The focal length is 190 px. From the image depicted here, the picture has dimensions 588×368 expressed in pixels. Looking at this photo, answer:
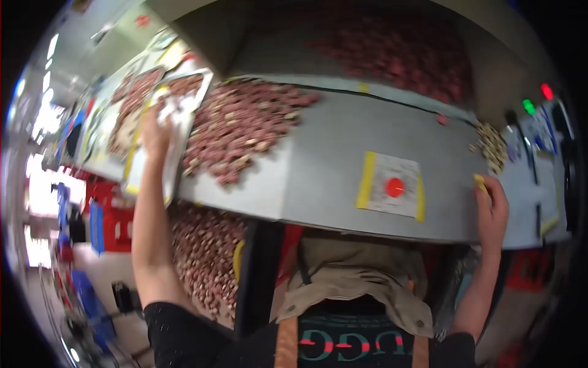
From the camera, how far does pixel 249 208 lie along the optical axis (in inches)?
12.30

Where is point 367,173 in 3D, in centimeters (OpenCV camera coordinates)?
(11.6, -2.5, 27.2)

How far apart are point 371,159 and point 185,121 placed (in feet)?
1.283

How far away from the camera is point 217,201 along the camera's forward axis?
32.4 cm

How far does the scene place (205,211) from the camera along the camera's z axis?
52.9 centimetres

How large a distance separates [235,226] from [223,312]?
1.005 feet

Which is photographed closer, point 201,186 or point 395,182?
point 395,182

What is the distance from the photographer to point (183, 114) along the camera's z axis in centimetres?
36.6

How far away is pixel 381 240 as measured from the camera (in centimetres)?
33.8

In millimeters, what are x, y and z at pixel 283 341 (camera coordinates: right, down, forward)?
(-10, 179, 169)

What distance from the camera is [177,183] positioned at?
33.4 cm

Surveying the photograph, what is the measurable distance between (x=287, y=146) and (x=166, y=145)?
24.0 cm

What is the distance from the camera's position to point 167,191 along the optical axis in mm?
329

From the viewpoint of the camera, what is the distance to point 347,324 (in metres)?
0.191

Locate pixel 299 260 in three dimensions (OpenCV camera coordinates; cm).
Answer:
(1.9, 16.9, 42.9)

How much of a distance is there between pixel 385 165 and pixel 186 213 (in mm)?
574

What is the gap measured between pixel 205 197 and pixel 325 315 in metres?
0.287

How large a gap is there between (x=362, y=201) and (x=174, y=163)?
36.6 cm

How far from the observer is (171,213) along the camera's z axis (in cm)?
53.8
